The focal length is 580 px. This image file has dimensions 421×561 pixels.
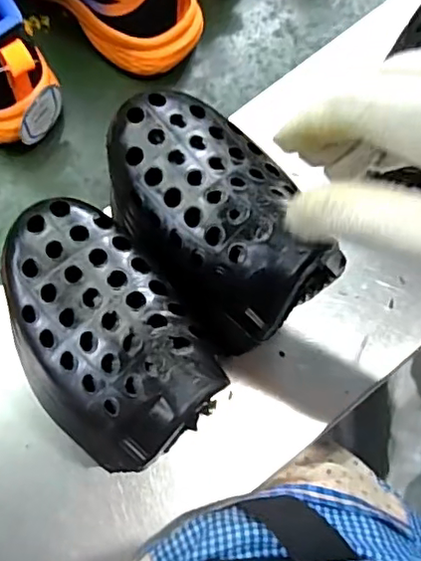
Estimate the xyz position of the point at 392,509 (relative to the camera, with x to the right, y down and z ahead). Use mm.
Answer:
(132, 168, 430)

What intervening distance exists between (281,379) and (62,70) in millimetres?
329

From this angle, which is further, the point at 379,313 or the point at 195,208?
the point at 379,313

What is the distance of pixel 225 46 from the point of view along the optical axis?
0.544 meters

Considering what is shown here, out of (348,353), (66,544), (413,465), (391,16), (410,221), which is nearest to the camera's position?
(410,221)

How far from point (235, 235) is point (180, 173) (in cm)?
4.7

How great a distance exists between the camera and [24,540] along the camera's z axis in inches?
15.08

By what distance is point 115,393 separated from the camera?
0.907 ft

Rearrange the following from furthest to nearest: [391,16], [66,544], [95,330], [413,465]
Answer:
[413,465]
[391,16]
[66,544]
[95,330]

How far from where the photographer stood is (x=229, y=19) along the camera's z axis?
555mm

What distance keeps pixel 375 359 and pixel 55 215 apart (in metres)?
0.278

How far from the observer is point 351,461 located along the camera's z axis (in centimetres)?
48.6

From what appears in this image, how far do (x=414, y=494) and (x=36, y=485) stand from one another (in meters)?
0.520

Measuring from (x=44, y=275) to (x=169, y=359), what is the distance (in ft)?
0.265

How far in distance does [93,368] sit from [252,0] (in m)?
0.419

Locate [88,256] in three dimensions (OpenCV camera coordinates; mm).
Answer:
(-63, -12, 293)

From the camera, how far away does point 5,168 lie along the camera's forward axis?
47.9cm

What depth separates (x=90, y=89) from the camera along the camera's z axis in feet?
1.689

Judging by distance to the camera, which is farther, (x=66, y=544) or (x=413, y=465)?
(x=413, y=465)

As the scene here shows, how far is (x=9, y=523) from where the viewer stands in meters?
0.386

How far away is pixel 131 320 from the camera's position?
0.280m

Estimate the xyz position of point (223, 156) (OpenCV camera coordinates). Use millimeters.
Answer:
(6, -65, 318)

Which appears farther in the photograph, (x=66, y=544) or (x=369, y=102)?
(x=66, y=544)
